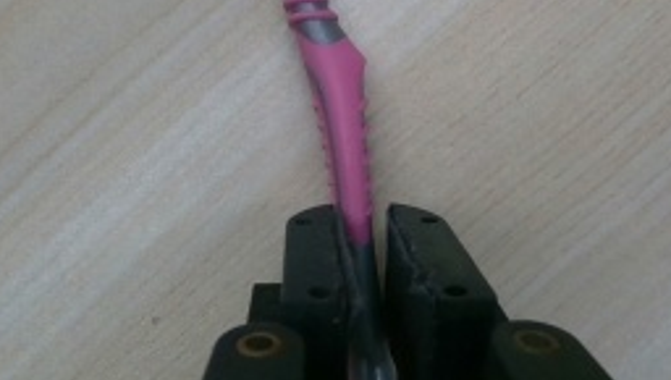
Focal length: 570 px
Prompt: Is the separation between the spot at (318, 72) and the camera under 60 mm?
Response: No.

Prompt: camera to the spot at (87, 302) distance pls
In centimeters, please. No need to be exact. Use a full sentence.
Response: The depth of the spot at (87, 302) is 11 cm.

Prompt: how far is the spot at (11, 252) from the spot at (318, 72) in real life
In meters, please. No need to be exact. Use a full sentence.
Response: The distance from the spot at (318, 72) to the spot at (11, 252) is 0.07 m.

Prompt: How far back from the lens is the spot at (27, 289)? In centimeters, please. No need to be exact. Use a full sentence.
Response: The depth of the spot at (27, 289) is 11 cm.

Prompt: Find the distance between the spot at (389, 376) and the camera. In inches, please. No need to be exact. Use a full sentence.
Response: Looking through the camera, the spot at (389, 376) is about 4 in away.

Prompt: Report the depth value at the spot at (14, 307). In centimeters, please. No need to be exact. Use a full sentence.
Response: The distance between the lens and the spot at (14, 307) is 11 cm.

